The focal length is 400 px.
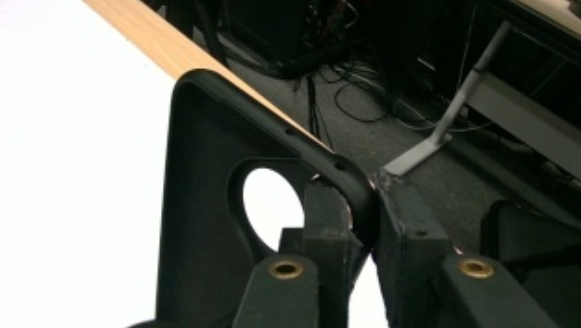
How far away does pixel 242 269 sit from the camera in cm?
14.8

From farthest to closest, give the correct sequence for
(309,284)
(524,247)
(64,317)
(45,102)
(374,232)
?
(524,247), (45,102), (64,317), (374,232), (309,284)

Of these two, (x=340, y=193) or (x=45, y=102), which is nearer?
(x=340, y=193)

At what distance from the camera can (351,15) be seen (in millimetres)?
1943

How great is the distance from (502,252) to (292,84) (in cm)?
125.8

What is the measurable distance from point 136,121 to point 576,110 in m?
1.60

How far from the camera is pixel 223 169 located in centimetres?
14.1

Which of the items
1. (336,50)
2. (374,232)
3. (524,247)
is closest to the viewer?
(374,232)

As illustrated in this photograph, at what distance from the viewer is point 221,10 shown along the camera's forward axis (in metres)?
1.67

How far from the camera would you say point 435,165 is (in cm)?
160.6

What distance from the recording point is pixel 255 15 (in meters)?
1.66

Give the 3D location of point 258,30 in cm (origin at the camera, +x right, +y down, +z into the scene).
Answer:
(-12.5, -54.6, 169.4)

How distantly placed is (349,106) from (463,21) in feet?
1.90

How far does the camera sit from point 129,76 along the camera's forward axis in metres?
0.46

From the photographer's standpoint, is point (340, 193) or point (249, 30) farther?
point (249, 30)

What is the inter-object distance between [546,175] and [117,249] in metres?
1.94

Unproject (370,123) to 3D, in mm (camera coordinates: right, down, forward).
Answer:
(347, -176, 1733)

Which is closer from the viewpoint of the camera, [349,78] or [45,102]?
[45,102]

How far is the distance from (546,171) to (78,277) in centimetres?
195.3

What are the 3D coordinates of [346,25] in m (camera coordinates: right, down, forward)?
(0.272, -0.670, 1.957)

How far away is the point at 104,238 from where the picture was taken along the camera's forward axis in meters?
0.31

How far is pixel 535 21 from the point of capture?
802 mm

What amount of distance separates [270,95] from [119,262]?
4.724 ft
